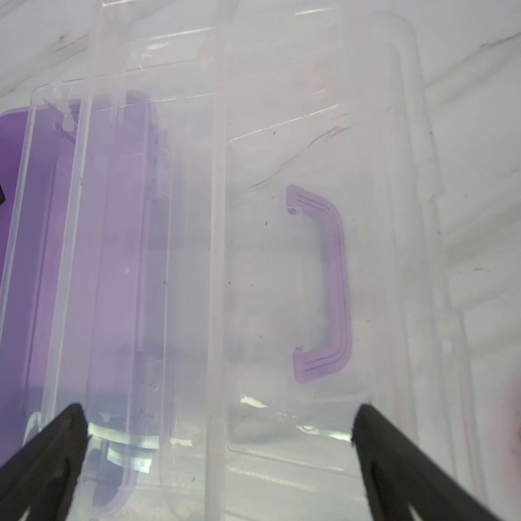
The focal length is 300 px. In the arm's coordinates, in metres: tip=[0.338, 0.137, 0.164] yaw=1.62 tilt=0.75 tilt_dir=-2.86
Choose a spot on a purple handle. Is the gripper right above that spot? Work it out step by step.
Purple handle: pixel (325, 360)
Going straight down, the gripper lands at: (256, 373)
Offset right in the picture ≈ 0.053 m
Offset up in the picture ≈ 0.008 m
Picture right, in the arm's axes = (cos(yaw), sin(yaw)) = (cos(1.62), sin(1.62)) = (-0.049, 0.999)
Picture up, in the arm's axes = (-sin(yaw), cos(yaw)) = (-0.999, -0.049)
Move = offset right * picture right + offset up * picture up = 0.053 * (-0.049, 0.999) + 0.008 * (-0.999, -0.049) = (-0.011, 0.053) m
Goal = tip + move = (0.338, 0.137) + (-0.011, 0.053) = (0.327, 0.190) m
Length of the move = sqrt((-0.011)^2 + 0.053^2) = 0.054 m
Lined up (within 0.02 m)? 0.054 >= 0.02, so no
